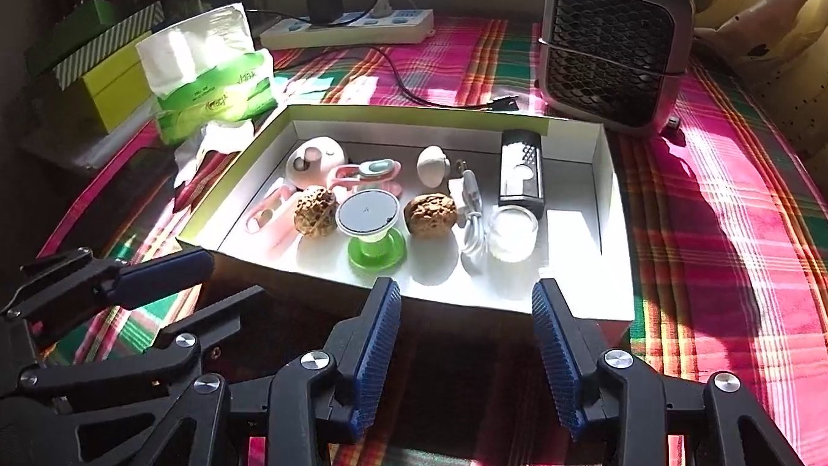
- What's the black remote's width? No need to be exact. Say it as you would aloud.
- Twenty-six millimetres
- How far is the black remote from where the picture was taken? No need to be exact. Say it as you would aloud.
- Two hundred twenty-nine millimetres
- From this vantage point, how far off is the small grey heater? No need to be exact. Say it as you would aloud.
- Two hundred forty-two millimetres
